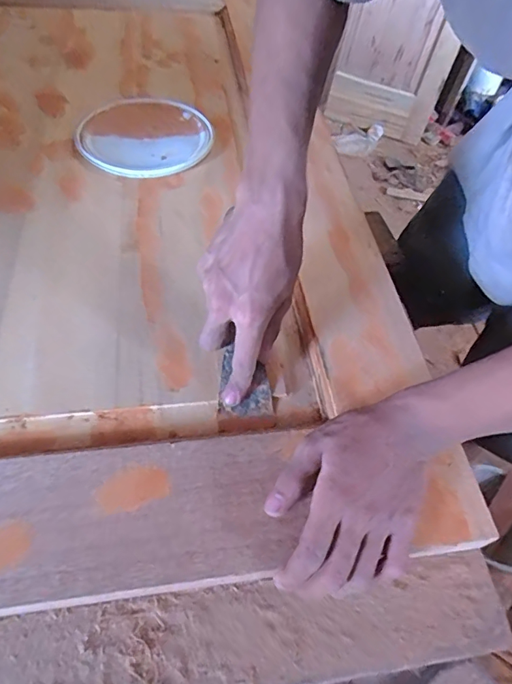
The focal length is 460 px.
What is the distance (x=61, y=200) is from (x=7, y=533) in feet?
1.268

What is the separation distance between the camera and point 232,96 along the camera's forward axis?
713 mm

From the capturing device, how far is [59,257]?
487 millimetres

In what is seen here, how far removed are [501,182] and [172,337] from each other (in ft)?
1.285

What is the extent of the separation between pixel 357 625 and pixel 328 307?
0.880 ft

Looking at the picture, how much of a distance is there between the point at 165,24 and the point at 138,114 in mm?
325

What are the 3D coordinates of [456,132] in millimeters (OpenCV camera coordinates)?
(1074, -1123, 2456)

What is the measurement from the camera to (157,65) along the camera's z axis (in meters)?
0.762

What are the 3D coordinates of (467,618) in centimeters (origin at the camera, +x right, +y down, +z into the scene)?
(15.8, 20.6, 34.1)

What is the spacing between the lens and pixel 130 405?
0.386 m

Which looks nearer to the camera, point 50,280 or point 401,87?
point 50,280

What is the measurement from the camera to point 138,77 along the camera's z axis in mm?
732

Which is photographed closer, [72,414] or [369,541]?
[369,541]

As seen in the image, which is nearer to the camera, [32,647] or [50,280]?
[32,647]

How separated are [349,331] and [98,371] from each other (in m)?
0.235

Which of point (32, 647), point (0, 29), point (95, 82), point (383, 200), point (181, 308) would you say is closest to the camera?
point (32, 647)

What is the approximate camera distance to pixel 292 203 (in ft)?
1.132

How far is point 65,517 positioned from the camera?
0.322 m

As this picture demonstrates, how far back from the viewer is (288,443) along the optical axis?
0.362 metres

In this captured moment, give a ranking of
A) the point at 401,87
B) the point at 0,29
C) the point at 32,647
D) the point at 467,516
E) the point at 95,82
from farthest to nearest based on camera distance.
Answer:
1. the point at 401,87
2. the point at 0,29
3. the point at 95,82
4. the point at 467,516
5. the point at 32,647

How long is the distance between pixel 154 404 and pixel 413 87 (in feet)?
8.117

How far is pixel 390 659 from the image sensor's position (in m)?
0.318

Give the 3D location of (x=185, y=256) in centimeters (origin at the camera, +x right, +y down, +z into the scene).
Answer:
(-7.5, -9.1, 49.0)
